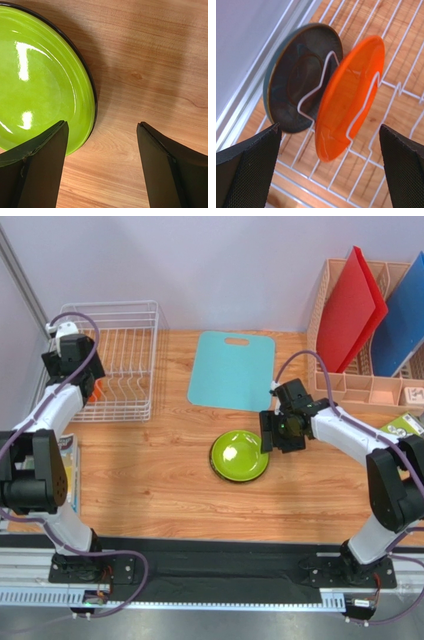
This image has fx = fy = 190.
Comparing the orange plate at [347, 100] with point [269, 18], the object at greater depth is point [269, 18].
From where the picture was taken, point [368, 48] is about 18.2 centimetres away.
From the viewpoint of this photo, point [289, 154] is 29.2 centimetres away.
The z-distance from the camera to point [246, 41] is 32.1 centimetres.
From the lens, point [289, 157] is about 29.1 centimetres away.
